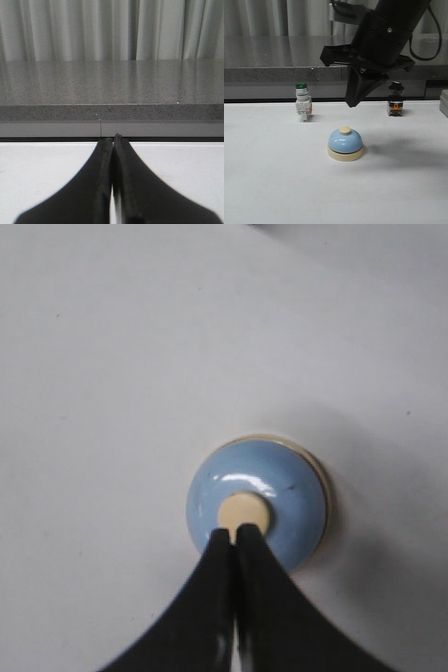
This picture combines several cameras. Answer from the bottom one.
[INFO] pixel (232, 511) vs pixel (6, 590) closest: pixel (232, 511)
[INFO] the knob @ (244, 511) distance to camera: 17 centimetres
[INFO] depth order pixel (279, 584) vs pixel (317, 374) - farther: pixel (317, 374)
[INFO] pixel (282, 651) depth value: 7 centimetres
[INFO] distance pixel (6, 590) to pixel (33, 349): 13 centimetres
